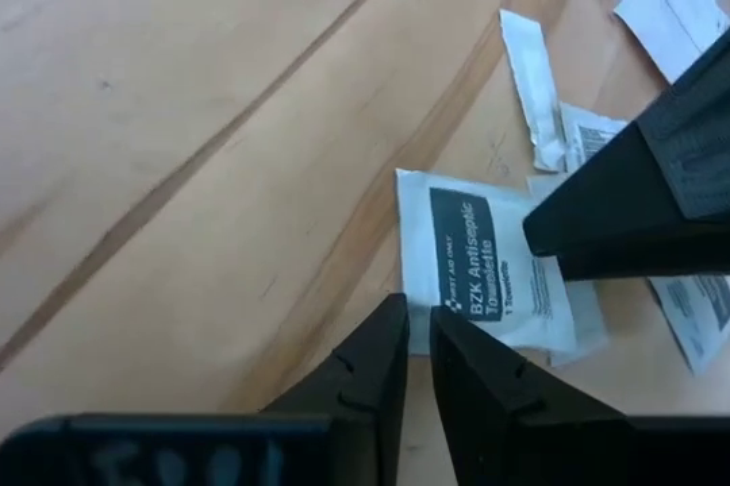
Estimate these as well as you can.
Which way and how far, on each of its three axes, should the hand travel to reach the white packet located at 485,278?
1.9cm to the right, 0.9cm up and 0.7cm forward.
